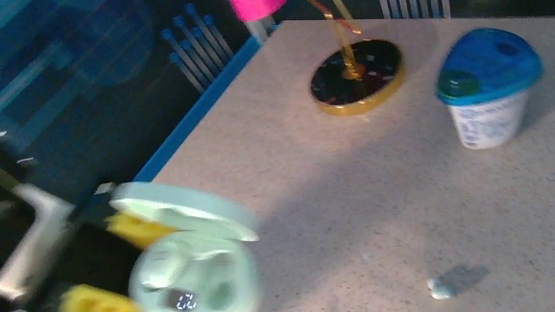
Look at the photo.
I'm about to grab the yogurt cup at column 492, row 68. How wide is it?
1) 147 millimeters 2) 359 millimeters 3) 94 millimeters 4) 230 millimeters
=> 3)
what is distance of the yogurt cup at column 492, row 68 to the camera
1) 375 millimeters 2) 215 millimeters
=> 1)
